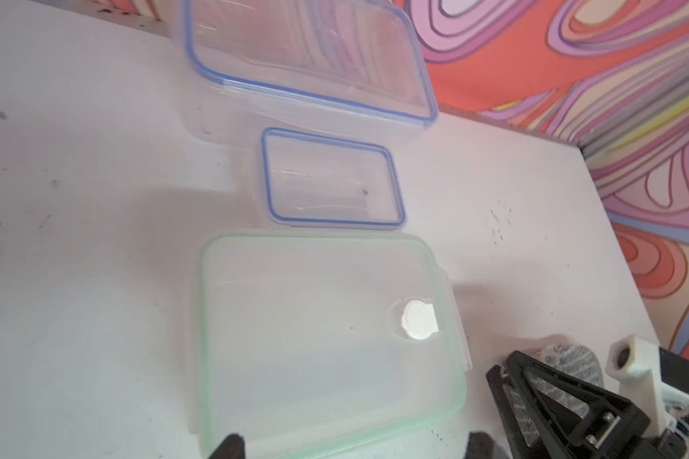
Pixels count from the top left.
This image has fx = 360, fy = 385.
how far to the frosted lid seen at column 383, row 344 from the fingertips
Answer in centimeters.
16.9cm

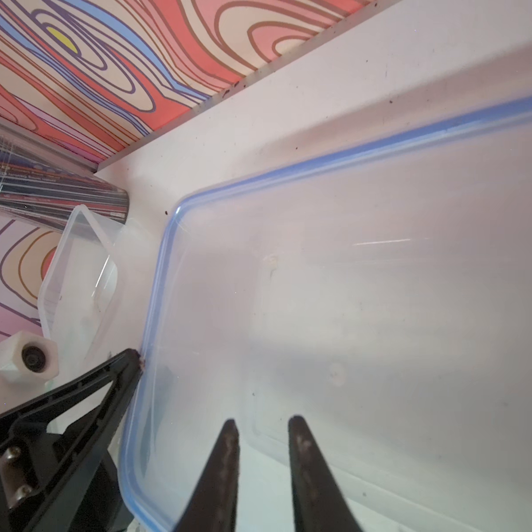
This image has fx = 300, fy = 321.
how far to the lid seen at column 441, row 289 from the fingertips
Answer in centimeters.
11.8cm

